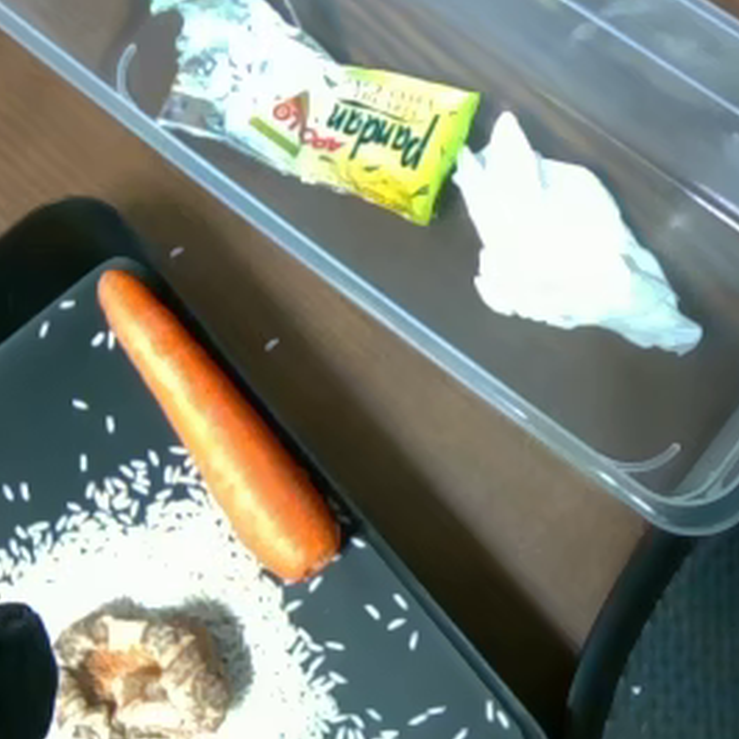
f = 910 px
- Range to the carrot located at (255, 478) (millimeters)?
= 311
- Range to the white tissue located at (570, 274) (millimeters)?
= 314
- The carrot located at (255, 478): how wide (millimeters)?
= 26
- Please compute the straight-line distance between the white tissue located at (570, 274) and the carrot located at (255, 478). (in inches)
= 5
